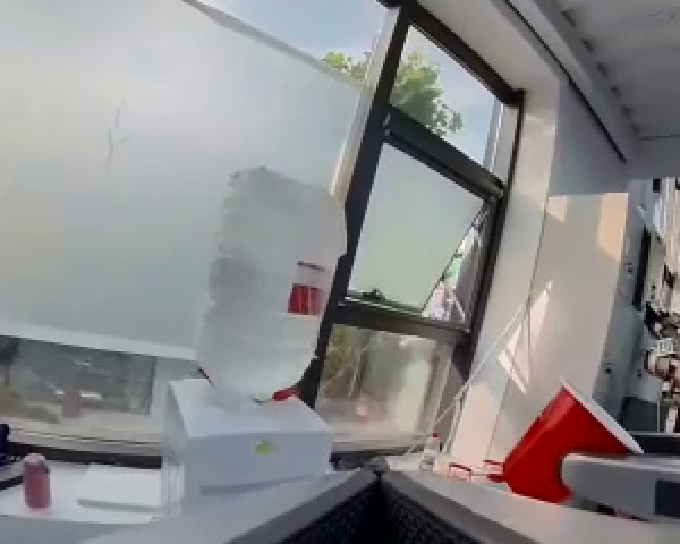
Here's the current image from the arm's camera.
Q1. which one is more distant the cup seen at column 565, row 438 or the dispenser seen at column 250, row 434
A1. dispenser

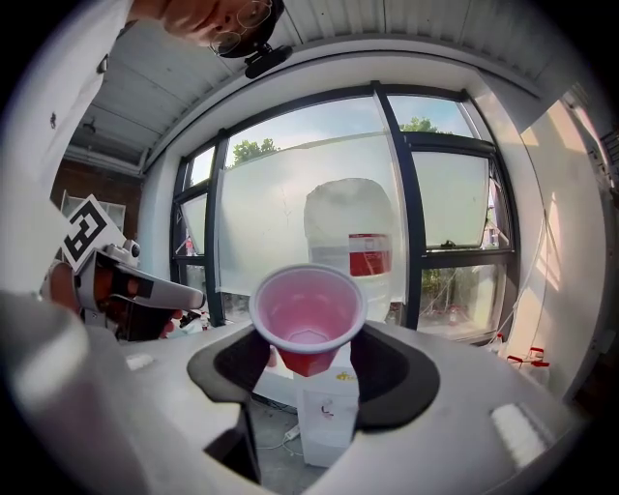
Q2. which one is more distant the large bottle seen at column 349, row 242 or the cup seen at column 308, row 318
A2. large bottle

